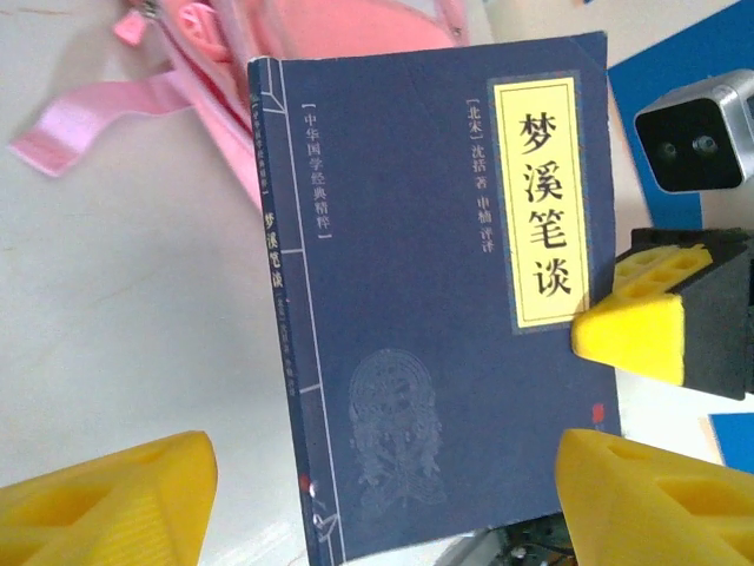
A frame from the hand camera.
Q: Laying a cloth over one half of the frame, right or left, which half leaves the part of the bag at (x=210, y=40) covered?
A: left
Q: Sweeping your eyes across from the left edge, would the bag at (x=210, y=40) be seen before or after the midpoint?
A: before
